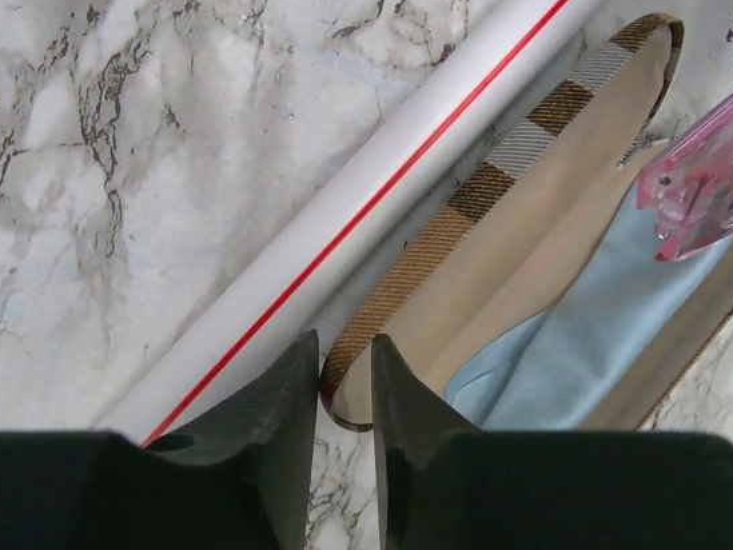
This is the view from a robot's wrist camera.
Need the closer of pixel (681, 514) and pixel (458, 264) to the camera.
Pixel (681, 514).
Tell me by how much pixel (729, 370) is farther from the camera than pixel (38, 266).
About 6.9 cm.
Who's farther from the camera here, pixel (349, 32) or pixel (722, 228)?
Pixel (349, 32).
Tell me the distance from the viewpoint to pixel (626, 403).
About 18.0 cm.
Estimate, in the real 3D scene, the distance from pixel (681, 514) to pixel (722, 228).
About 9.6 cm.
